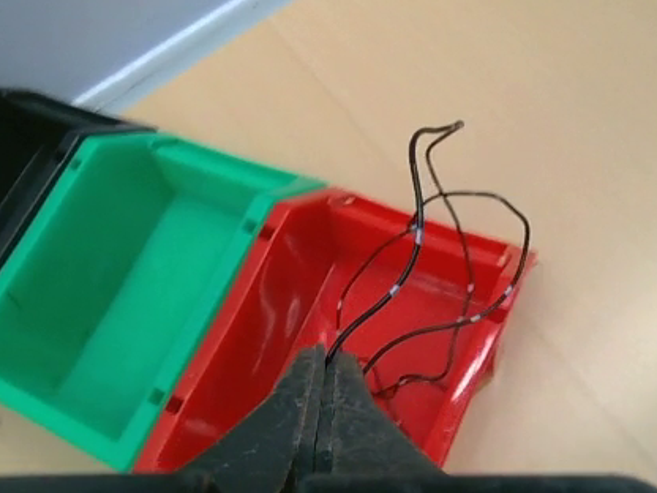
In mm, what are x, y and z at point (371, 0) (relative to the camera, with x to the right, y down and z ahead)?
(31, -175, 453)

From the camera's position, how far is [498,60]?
40.7cm

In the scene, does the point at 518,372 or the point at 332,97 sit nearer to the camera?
the point at 518,372

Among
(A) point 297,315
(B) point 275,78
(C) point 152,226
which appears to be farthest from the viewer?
(B) point 275,78

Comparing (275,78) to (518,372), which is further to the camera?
(275,78)

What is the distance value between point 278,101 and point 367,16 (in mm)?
90

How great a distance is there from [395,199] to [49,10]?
257 millimetres

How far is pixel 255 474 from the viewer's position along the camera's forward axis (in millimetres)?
75

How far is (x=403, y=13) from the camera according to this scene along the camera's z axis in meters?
0.44

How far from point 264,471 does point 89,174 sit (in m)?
0.30

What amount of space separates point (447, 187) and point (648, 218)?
0.11m

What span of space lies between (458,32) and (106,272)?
27.7 cm

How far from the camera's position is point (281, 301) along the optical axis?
319mm

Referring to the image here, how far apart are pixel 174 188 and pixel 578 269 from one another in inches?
9.82

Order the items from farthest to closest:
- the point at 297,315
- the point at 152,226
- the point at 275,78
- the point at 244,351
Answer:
the point at 275,78, the point at 152,226, the point at 297,315, the point at 244,351

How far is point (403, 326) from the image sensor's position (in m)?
0.34

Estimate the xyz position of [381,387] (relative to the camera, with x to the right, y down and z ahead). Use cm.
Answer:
(2.9, 7.6, 32.9)

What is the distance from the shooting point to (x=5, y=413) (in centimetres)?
37.3

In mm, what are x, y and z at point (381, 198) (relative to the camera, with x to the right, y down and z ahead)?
(33, -29, 382)

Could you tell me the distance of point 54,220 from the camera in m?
0.33

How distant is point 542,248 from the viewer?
346 mm

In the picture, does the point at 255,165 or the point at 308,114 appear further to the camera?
the point at 308,114

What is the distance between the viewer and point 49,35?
0.43 metres
